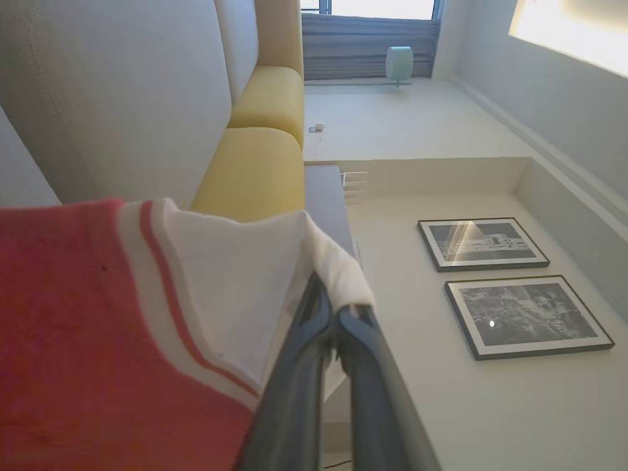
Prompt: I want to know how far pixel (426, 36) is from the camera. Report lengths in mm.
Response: ~3301 millimeters.

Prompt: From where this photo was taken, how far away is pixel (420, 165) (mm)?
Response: ~2057 millimeters.

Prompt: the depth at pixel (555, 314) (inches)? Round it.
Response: ~54 inches.

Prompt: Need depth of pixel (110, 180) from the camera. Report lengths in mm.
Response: ~605 millimeters.

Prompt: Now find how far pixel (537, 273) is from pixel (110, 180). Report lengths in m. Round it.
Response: ~1.85 meters.

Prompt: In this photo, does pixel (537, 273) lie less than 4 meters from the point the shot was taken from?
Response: Yep.

